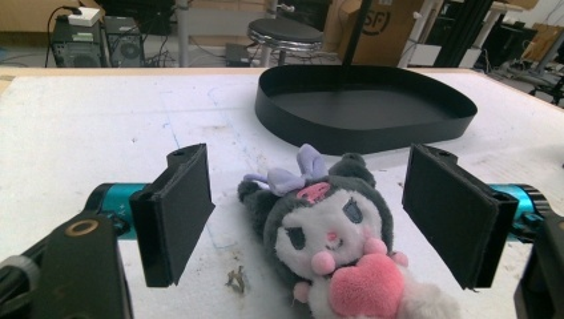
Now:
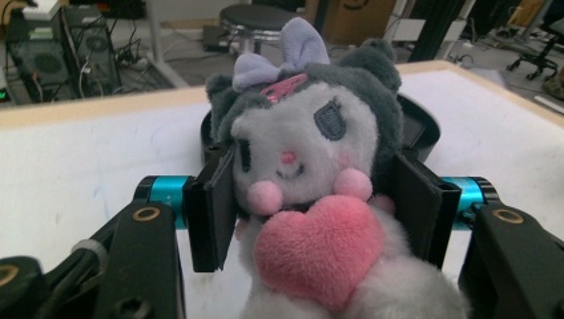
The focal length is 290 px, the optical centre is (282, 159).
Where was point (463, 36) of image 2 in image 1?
[477, 66]
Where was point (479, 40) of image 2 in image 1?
[493, 71]
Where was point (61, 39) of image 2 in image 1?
[100, 43]
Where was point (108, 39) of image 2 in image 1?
[141, 46]
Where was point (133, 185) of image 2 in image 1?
[196, 124]
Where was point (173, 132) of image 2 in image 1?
[226, 91]
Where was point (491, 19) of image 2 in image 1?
[504, 51]
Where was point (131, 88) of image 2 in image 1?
hidden
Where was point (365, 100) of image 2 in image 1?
moved
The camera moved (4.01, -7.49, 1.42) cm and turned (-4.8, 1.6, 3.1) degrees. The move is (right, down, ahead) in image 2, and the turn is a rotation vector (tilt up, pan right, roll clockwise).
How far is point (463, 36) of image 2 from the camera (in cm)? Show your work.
Same point in image 1: (477, 66)
Lens distortion: small
Corrected for the turn = (477, 66) rotated by (4.8, -1.6, -3.1) degrees = (466, 30)
Parallax in y = 30 - 36 = -6 px, too small to triangulate
Depth ≈ 316.2 cm
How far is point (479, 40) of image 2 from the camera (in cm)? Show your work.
Same point in image 1: (493, 71)
Lens distortion: small
Corrected for the turn = (493, 71) rotated by (4.8, -1.6, -3.1) degrees = (481, 34)
Parallax in y = 34 - 40 = -6 px, too small to triangulate
Depth ≈ 329.9 cm
